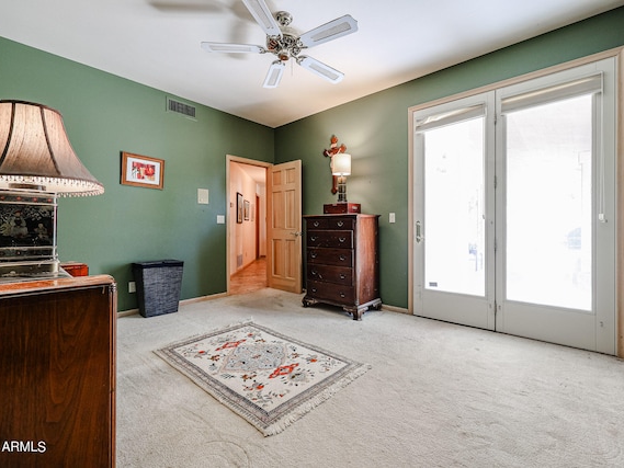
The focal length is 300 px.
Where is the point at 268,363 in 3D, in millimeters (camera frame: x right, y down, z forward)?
(-312, 926, 2164)

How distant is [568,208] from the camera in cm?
245

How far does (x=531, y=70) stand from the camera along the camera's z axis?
2.61 meters

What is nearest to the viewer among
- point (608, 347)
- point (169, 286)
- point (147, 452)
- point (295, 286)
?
point (147, 452)

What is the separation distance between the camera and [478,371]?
6.72 ft

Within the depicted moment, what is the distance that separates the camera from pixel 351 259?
3.33 metres

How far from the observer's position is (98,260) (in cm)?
324

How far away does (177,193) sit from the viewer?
153 inches

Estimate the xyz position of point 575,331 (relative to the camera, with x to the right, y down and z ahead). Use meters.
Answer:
(2.13, 0.79, 2.39)

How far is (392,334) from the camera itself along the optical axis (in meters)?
2.77

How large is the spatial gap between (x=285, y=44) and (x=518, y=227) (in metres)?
2.58

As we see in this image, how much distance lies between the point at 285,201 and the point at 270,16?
9.34 feet

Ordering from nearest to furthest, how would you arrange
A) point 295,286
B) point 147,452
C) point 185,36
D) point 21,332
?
point 21,332 < point 147,452 < point 185,36 < point 295,286

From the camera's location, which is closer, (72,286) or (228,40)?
(72,286)

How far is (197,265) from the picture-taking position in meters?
4.10

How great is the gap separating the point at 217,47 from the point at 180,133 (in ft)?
5.91

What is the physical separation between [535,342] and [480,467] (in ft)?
5.84

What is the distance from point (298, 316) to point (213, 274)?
1.56 m

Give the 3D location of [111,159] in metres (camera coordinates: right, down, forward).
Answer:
(-2.19, -0.82, 3.35)

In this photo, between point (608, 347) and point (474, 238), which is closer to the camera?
point (608, 347)

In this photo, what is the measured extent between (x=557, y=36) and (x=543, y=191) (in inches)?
50.7

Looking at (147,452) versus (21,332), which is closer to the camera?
(21,332)

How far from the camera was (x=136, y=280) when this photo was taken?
11.4 feet
